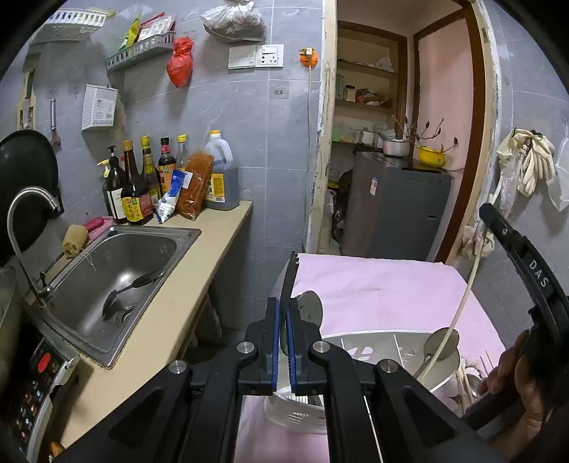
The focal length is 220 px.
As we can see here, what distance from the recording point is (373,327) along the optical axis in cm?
32.1

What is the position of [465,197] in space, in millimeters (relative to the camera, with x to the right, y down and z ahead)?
(832, -231, 705)

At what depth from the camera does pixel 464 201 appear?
28.13 inches

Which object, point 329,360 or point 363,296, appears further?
point 363,296

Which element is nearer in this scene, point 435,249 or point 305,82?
point 305,82

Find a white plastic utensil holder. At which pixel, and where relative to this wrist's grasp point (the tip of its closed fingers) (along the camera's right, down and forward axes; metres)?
[377,351], offset (0.098, 0.070, 0.060)

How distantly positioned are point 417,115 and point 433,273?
1.618 meters

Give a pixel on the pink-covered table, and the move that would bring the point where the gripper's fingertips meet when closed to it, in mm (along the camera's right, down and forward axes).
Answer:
(384,289), offset (203, 45, 262)

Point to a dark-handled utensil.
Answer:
(290, 281)

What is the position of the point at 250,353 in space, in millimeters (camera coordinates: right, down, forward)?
(-11, 38, 72)

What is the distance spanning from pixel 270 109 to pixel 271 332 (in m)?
0.679

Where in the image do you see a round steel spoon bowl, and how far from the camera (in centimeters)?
(310, 307), 15.0 centimeters

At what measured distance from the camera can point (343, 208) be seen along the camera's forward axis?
67.45 inches

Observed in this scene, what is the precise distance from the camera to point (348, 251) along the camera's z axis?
1593 millimetres

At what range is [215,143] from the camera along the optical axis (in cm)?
58.6

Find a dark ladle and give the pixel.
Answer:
(135,284)

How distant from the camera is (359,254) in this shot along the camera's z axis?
1.369 meters

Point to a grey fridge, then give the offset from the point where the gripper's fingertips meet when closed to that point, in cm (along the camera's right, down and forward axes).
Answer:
(394, 210), offset (62.5, -24.2, 94.7)

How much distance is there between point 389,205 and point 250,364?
1.192m

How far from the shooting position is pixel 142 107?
56.9 cm

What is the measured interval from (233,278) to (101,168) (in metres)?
0.717

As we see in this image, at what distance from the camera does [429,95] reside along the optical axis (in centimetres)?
106.0

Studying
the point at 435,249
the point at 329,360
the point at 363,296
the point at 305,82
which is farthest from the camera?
the point at 435,249
